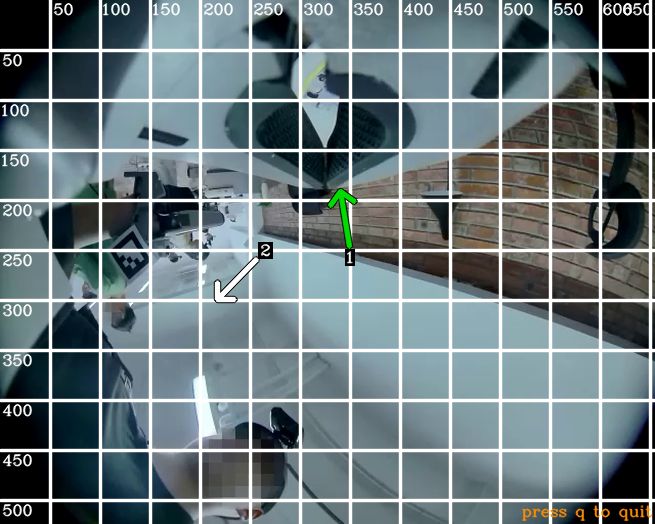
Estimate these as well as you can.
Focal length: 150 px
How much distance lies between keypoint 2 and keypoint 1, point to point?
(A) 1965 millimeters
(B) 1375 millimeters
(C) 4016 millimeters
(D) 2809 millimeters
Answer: D
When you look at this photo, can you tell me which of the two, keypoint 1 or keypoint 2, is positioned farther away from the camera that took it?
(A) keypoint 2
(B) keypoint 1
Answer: A
